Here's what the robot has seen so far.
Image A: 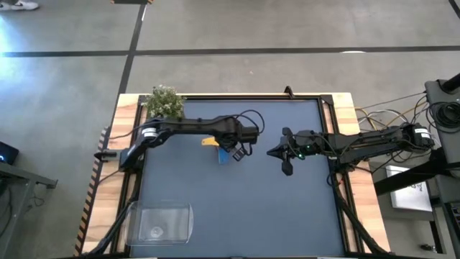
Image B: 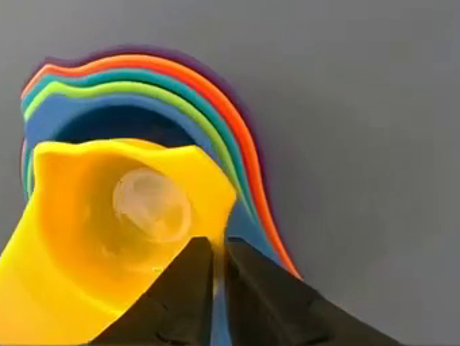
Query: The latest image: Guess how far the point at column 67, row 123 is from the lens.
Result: 4.9 inches
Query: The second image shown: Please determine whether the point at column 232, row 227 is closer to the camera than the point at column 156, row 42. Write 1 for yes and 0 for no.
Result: 1
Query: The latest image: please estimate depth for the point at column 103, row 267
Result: 5.0 inches
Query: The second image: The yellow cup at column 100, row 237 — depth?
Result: 5.1 inches
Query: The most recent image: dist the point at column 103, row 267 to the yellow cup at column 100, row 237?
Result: 0.4 inches
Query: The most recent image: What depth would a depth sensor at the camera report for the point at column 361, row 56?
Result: 6.9 inches
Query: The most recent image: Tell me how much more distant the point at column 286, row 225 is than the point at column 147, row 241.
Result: 2.4 inches
